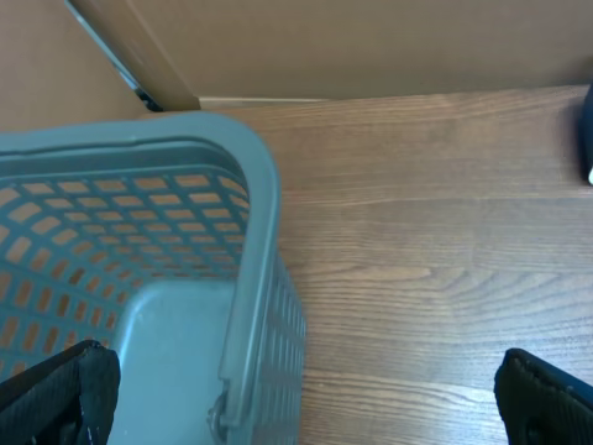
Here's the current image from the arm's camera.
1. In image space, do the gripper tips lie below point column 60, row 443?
No.
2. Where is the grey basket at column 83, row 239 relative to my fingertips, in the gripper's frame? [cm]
Left: 21.9 cm, down: 11.7 cm, forward: 28.0 cm.
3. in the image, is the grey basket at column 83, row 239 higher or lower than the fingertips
Higher.
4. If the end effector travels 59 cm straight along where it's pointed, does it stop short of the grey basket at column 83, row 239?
No.
